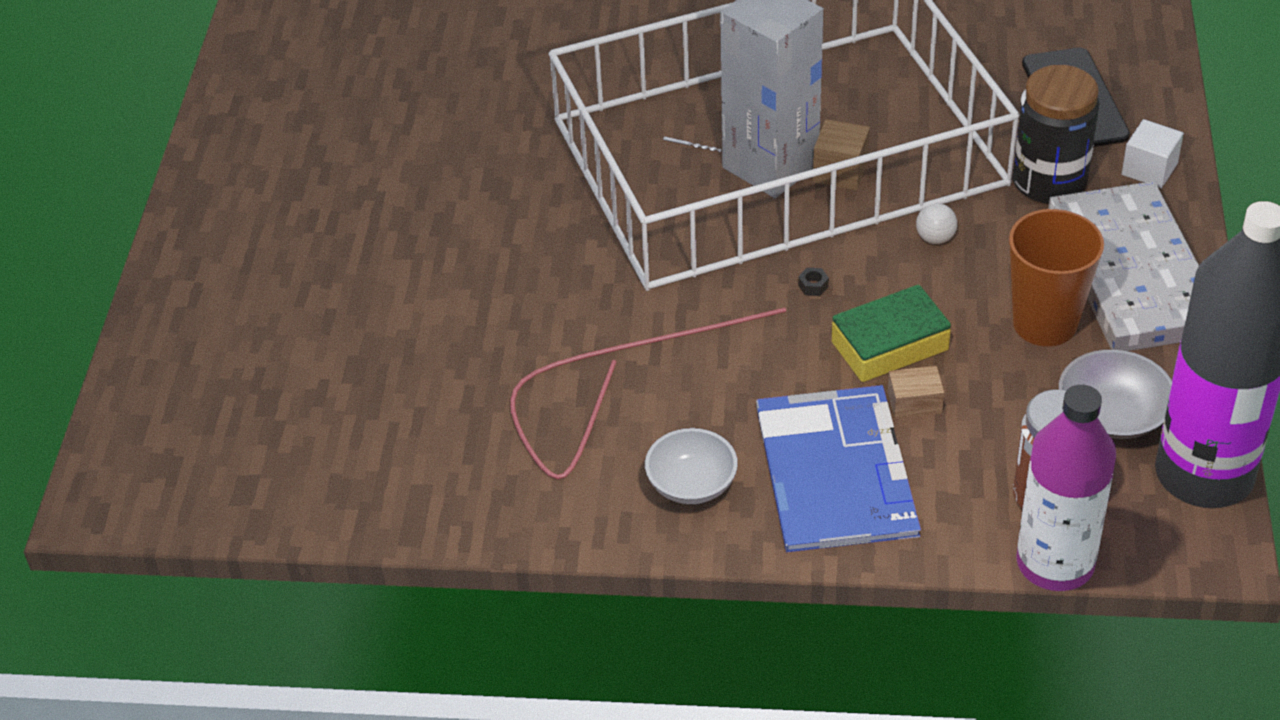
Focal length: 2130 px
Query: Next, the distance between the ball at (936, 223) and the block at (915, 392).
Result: I get 0.7 feet.
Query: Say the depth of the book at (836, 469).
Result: Around 6.2 feet.
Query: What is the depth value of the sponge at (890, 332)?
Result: I'd estimate 6.5 feet.
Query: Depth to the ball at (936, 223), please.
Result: 6.8 feet, roughly.
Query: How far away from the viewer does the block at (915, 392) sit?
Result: That's 6.4 feet.
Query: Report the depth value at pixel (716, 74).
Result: Roughly 7.5 feet.
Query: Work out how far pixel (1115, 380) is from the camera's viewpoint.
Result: The camera is 6.5 feet from pixel (1115, 380).
